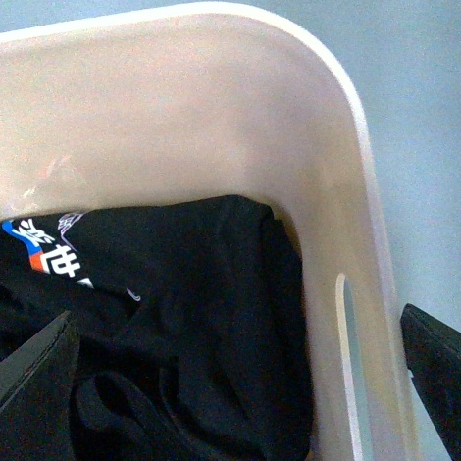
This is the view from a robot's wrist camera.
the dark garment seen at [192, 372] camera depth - 23.5 cm.
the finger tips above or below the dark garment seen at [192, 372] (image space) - Above.
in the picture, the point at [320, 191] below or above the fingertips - Above.
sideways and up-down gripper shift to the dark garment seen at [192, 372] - 1.0 cm left, then 12.2 cm down.
